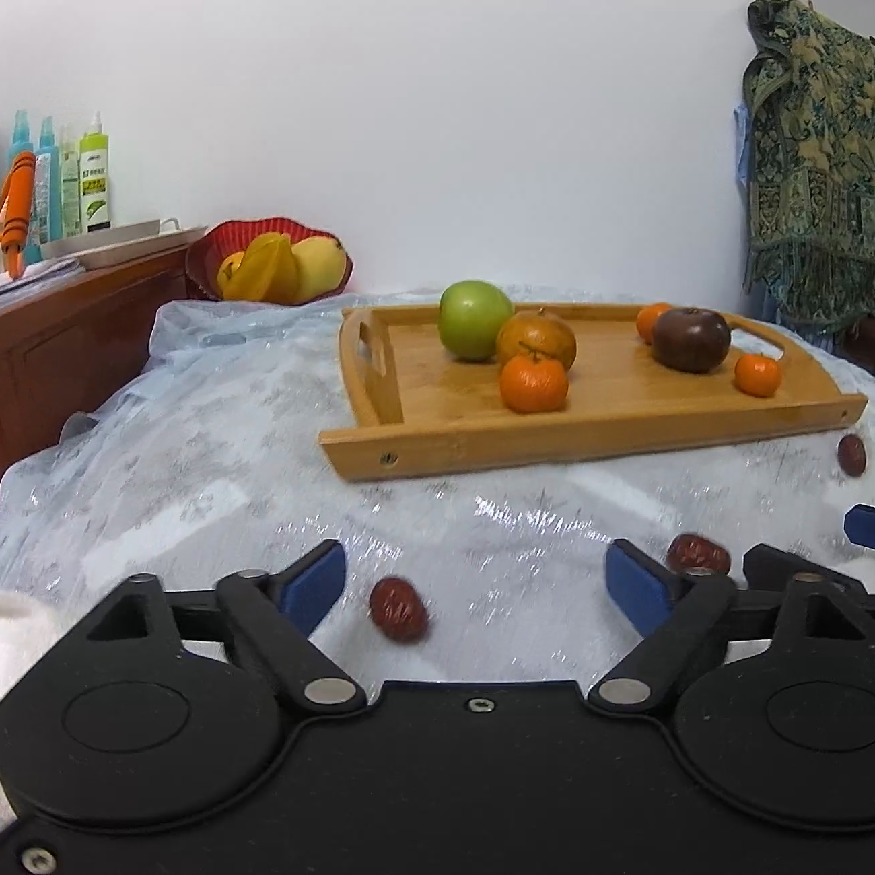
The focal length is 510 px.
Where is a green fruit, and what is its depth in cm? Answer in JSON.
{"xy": [473, 311], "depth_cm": 34.9}
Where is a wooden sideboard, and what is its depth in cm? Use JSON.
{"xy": [77, 363], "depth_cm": 33.8}
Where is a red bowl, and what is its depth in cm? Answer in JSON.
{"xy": [230, 238], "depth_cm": 62.8}
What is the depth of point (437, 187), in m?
0.718
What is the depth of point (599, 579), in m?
0.197
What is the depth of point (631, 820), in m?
0.038
